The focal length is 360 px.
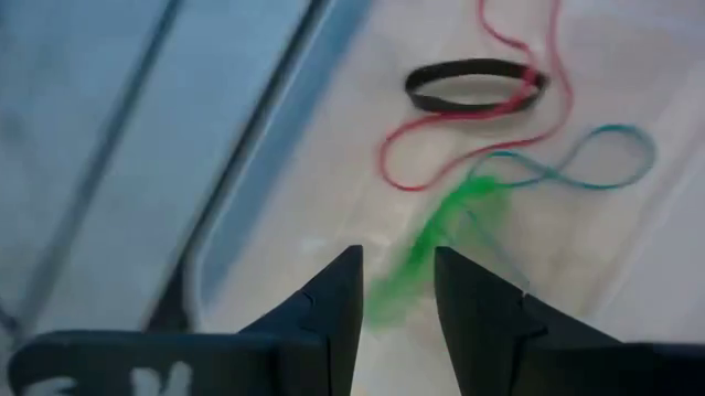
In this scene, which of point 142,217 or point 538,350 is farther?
point 142,217

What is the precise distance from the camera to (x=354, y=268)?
8.8 cm

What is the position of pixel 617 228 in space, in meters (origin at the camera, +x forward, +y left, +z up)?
(0.140, -0.106, -0.012)

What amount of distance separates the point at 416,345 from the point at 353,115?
113mm

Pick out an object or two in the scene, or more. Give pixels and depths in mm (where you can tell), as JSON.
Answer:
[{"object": "red band", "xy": [442, 142]}, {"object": "blurred green rubber band", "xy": [435, 244]}, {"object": "teal band", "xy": [591, 164]}, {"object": "bin", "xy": [276, 220], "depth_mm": 186}, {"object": "black band", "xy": [474, 84]}]

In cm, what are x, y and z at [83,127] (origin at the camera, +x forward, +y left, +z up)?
(23.3, 17.6, 4.6)

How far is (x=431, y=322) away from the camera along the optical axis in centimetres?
15.9

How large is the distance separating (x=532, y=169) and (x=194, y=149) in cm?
17.5

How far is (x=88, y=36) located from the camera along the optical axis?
0.784 ft

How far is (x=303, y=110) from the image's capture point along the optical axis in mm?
187

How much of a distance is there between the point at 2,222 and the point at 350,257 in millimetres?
288

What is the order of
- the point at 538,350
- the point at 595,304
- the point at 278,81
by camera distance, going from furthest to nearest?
1. the point at 278,81
2. the point at 595,304
3. the point at 538,350

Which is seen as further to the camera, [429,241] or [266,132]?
[266,132]

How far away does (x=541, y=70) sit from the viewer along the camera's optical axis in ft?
0.505

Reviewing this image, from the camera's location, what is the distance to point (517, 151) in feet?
0.504

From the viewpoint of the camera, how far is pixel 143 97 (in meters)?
0.219

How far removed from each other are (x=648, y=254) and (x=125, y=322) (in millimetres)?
265

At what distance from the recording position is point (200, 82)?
207 mm
